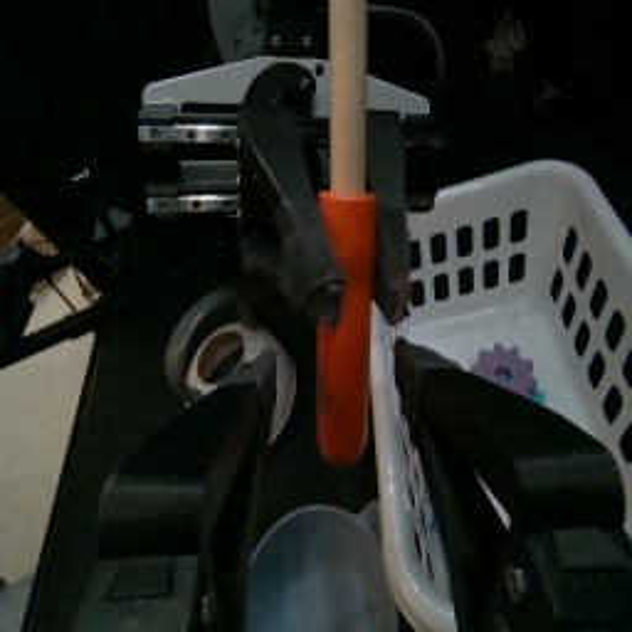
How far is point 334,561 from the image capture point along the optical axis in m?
0.314

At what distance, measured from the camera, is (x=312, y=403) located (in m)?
0.418

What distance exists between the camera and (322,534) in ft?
1.024

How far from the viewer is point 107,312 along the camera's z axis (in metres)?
0.586
